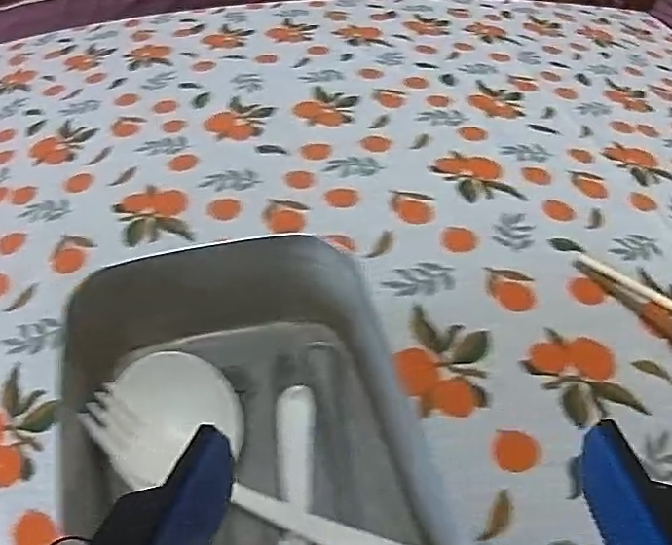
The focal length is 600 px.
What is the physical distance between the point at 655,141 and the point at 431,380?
31.8cm

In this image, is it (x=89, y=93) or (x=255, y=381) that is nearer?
(x=255, y=381)

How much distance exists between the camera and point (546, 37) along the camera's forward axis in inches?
23.17

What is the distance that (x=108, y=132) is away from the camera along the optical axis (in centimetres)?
42.8

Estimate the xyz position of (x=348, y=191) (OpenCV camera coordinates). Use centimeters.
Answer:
(0.7, -5.1, 37.2)

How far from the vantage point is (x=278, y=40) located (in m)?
0.549

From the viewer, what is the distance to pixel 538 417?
0.832ft

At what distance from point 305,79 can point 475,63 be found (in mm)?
161

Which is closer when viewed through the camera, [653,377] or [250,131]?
[653,377]

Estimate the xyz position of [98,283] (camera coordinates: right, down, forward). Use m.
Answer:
(-0.101, 0.005, 0.240)

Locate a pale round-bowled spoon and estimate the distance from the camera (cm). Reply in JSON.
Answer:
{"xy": [177, 396], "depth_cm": 23.3}

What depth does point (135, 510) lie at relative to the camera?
0.280ft

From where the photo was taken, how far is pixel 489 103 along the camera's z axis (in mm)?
465

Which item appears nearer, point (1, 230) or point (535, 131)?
point (1, 230)

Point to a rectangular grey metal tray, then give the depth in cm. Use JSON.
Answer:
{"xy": [90, 318], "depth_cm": 23.8}

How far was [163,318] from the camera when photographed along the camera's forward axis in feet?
0.874

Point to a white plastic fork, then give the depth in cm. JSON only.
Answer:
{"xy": [255, 498], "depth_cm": 20.9}

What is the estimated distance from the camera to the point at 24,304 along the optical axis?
302mm

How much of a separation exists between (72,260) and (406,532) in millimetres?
238

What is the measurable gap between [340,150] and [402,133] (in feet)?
0.165
